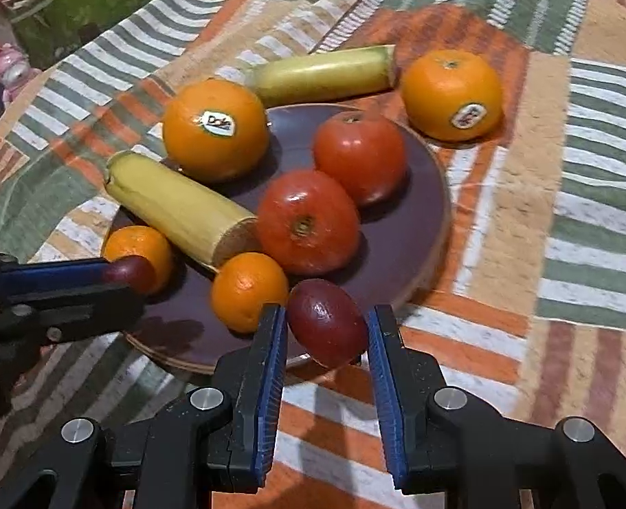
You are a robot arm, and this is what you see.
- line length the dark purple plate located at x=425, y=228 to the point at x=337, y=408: 8.9 centimeters
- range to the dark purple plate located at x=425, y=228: 19.1 centimeters
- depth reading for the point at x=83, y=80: 37.6 centimeters
